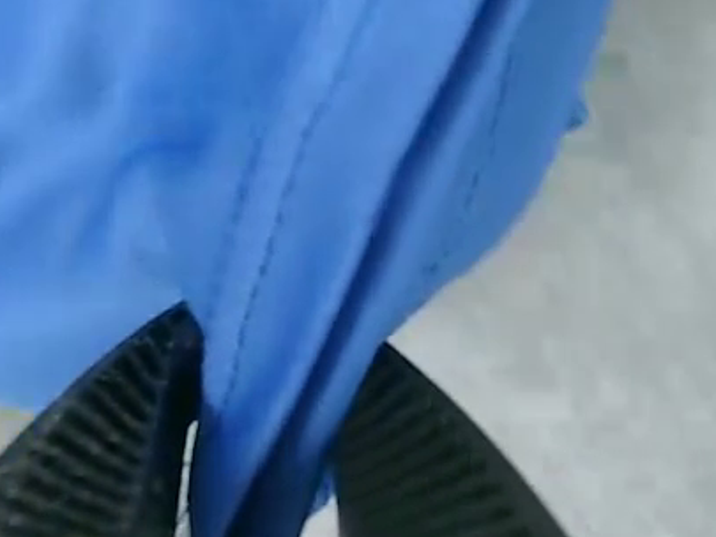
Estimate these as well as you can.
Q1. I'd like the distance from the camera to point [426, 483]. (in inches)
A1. 3.8 in

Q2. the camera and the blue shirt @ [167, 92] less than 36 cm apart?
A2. Yes

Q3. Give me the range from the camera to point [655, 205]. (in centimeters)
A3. 17.8 cm

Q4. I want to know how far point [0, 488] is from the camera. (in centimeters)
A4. 8.8 cm

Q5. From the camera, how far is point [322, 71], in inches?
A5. 4.0 in

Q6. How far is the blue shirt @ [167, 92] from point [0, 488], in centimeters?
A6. 8.8 cm

